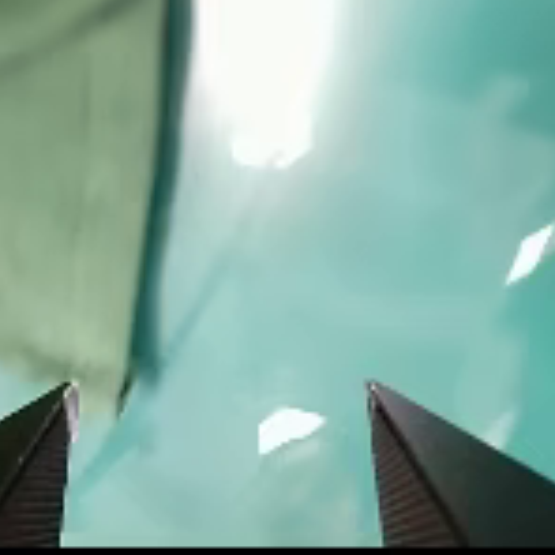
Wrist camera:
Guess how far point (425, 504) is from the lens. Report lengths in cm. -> 14.9 cm
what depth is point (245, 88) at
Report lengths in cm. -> 23.0 cm
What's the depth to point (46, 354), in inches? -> 12.2 in
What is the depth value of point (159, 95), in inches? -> 9.4 in
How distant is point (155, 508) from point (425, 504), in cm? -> 20.8 cm
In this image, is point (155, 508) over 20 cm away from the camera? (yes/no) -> yes
